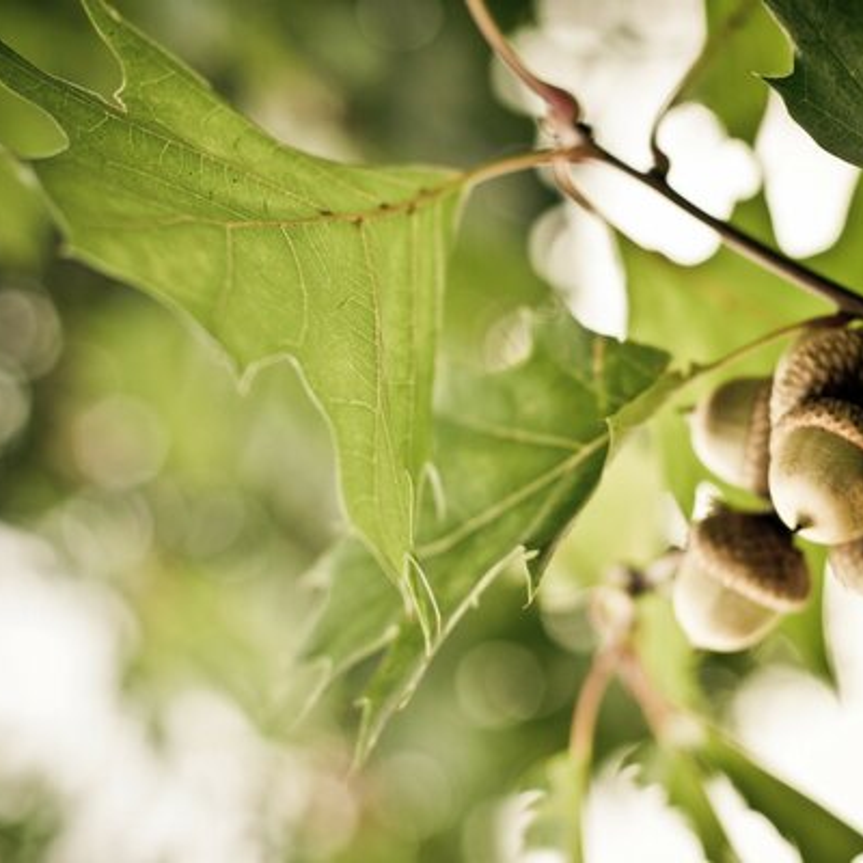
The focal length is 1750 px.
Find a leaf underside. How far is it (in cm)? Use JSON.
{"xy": [492, 495], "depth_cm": 21.7}
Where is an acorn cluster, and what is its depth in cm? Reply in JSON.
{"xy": [859, 484], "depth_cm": 18.5}
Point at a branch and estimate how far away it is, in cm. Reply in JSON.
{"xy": [788, 264], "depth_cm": 19.4}
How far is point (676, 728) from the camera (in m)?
0.264
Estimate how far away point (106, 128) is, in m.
0.181
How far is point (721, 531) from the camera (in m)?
0.204
